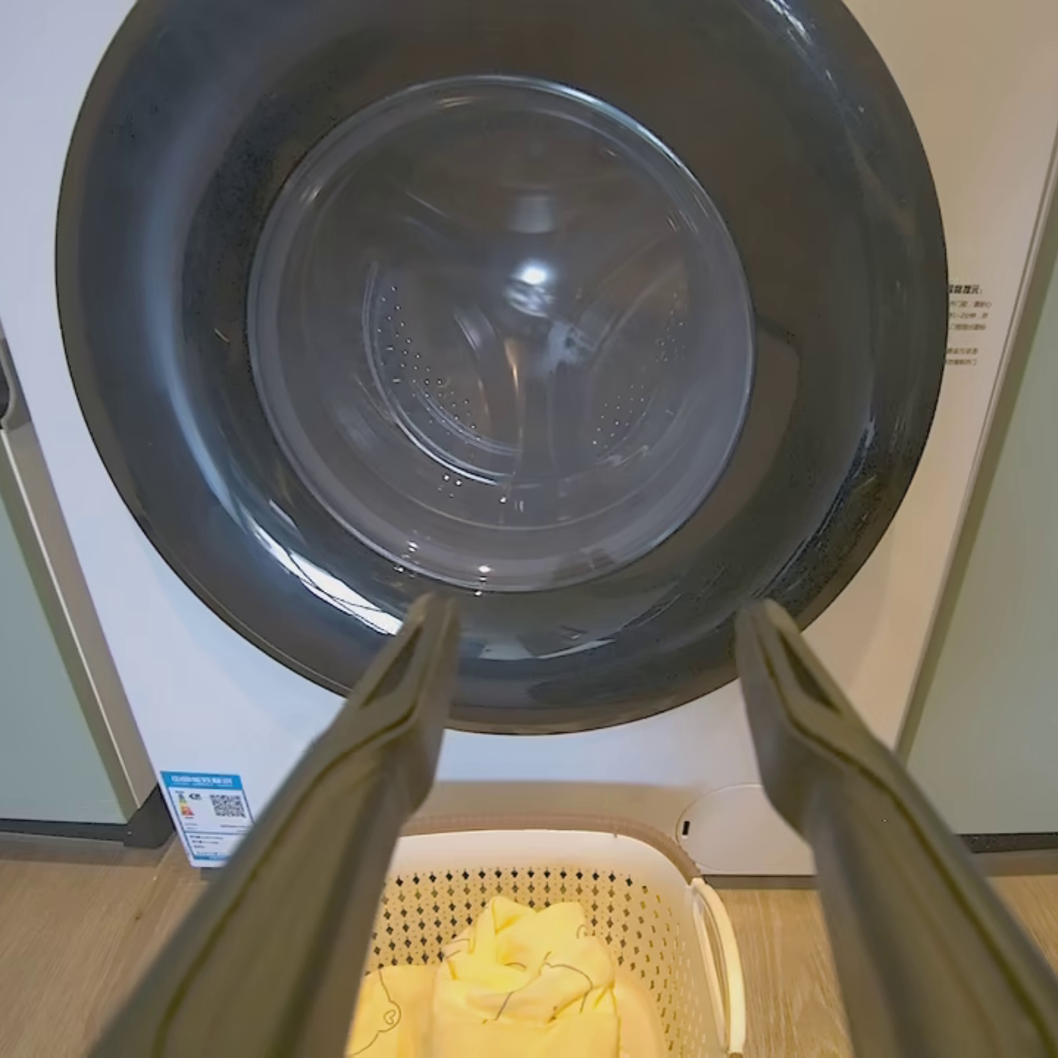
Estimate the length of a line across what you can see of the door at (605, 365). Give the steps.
Real size ≈ 47.9 cm
Opposite edges: (69, 365), (941, 365)
Size in the image = 941 − 69 = 872 px
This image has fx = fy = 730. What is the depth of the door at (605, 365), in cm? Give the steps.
Depth = focal length × real size ÷ size in the image = 730 × 47.9 ÷ 872 = 40.1 cm
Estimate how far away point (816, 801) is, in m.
0.08
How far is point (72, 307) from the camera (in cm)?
38.3
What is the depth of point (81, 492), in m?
0.46
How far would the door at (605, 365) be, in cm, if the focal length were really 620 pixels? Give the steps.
Depth = focal length × real size ÷ size in the image = 620 × 47.9 ÷ 872 = 34.1 cm
